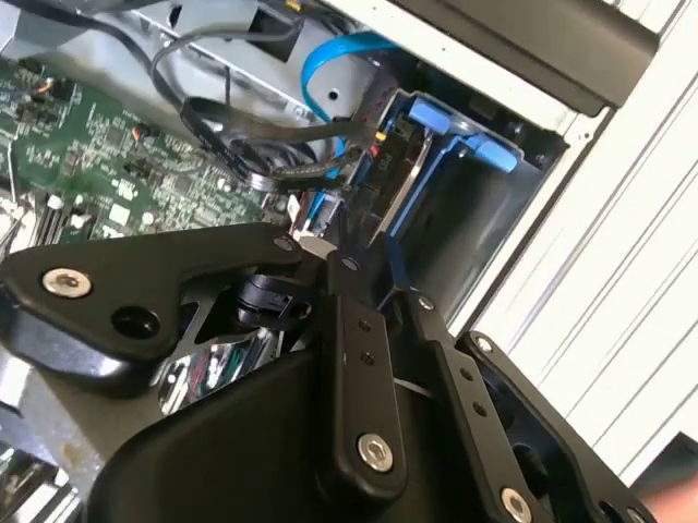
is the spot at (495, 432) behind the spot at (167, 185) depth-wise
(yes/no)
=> No
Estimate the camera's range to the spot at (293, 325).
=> Approx. 11.1 centimeters
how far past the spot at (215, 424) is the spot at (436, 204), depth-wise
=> Approx. 24.9 centimeters
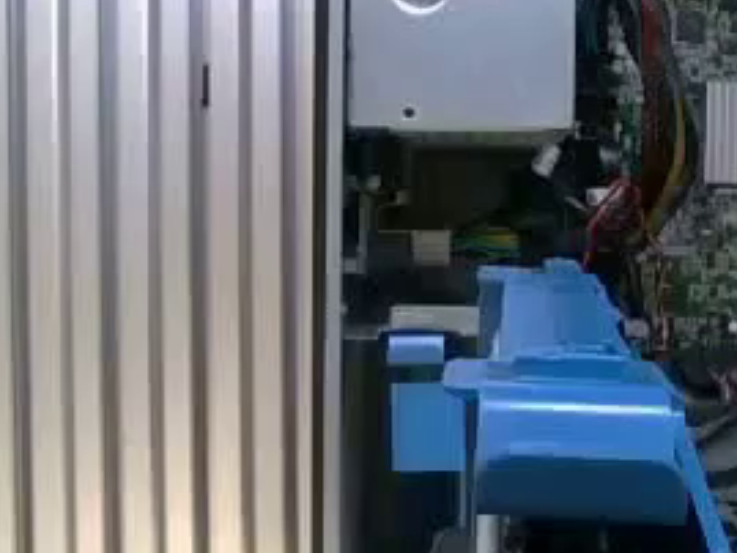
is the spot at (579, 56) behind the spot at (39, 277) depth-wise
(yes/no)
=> No
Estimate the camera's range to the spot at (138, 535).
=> Approx. 47.3 centimeters
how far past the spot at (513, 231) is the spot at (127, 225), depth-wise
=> Approx. 7.4 centimeters
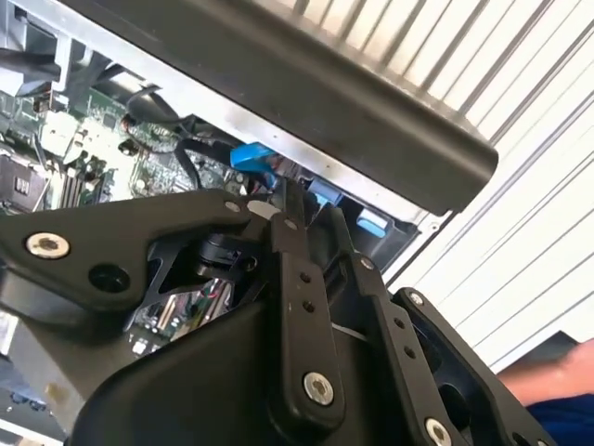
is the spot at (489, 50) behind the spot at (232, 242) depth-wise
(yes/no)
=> Yes
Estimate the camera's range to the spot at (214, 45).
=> Approx. 15.5 centimeters
